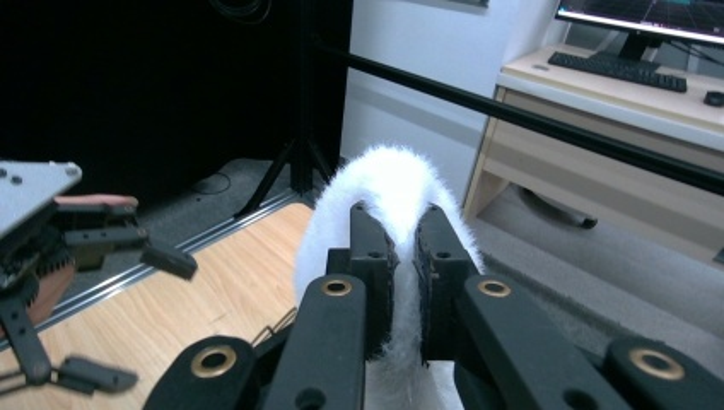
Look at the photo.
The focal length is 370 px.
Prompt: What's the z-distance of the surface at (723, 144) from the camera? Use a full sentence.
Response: The distance between the lens and the surface at (723, 144) is 96.9 centimeters.

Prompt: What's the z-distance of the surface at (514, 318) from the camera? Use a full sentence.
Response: The distance between the lens and the surface at (514, 318) is 6.1 centimeters.

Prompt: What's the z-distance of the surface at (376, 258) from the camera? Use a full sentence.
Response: The distance between the lens and the surface at (376, 258) is 8.1 centimeters.

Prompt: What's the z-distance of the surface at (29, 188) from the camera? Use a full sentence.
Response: The distance between the lens and the surface at (29, 188) is 20.7 centimeters.

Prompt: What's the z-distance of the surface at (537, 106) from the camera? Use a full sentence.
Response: The distance between the lens and the surface at (537, 106) is 125.0 centimeters.

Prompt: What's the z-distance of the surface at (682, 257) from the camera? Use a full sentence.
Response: The distance between the lens and the surface at (682, 257) is 162.8 centimeters.

